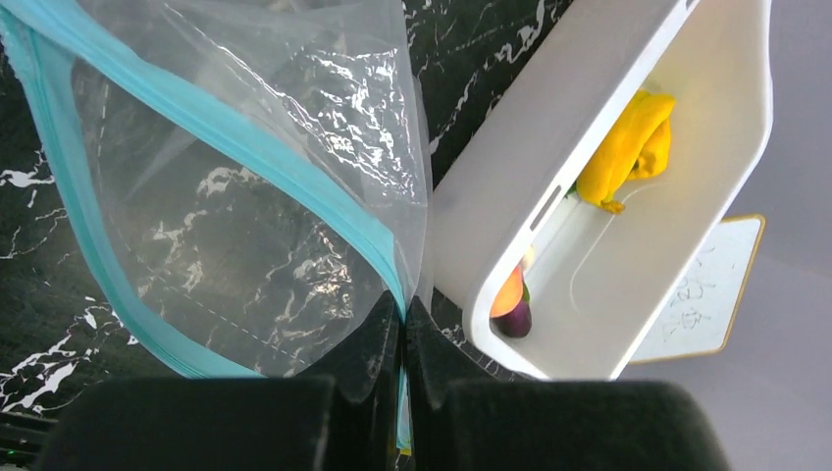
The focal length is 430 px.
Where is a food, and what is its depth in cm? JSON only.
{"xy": [631, 156], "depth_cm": 48.1}
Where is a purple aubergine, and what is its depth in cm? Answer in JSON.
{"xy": [515, 331], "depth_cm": 53.5}
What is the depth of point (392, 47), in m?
0.347
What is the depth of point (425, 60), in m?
0.370
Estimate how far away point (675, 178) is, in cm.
55.4
